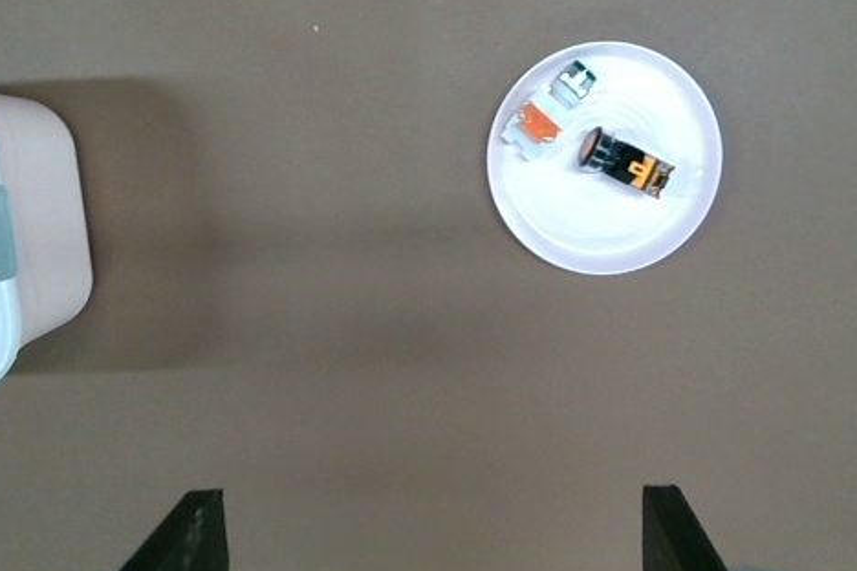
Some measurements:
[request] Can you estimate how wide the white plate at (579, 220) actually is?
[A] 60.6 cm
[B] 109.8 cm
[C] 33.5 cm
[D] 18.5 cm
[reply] [D]
